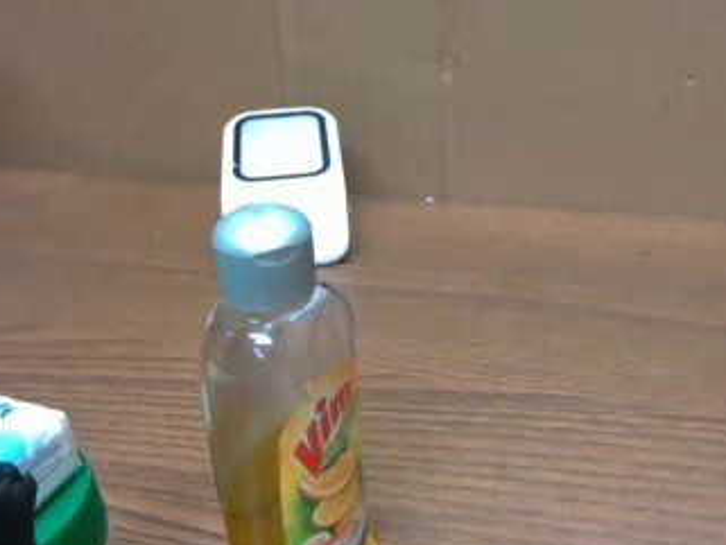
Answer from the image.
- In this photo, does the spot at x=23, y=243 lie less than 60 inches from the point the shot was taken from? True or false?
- true
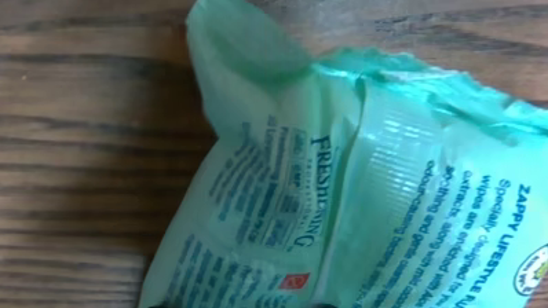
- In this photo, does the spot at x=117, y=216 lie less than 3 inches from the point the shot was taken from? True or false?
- false
